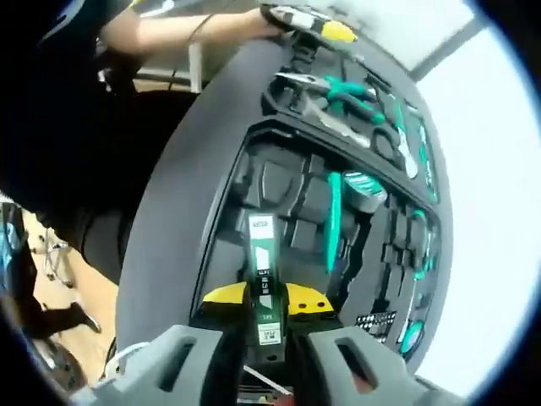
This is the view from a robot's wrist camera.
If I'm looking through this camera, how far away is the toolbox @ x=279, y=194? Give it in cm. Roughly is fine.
It's about 15 cm away.
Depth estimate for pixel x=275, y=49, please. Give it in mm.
The depth is 248 mm.
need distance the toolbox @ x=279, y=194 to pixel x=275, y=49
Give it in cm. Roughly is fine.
It's about 30 cm.
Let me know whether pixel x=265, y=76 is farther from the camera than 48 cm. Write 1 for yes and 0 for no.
0
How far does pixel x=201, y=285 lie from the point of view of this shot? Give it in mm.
Estimated at 113 mm.
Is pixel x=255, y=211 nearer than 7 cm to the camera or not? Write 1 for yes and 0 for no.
0
